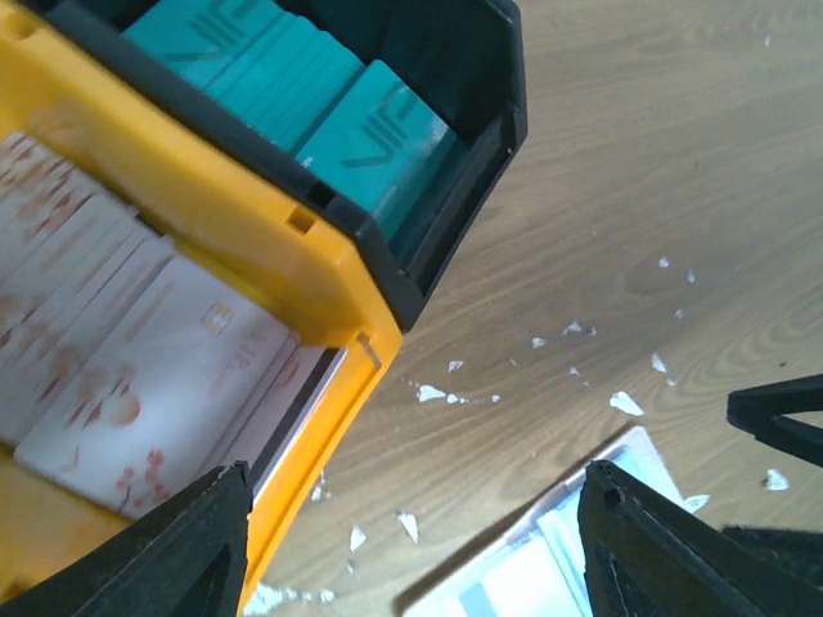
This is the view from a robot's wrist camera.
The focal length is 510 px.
Would the gripper have to move left or right to meet the white card at pixel x=130, y=433? -> left
How much approach distance remains between the fingertips and the white card at pixel x=130, y=433? No need to be exact. -> 7 centimeters
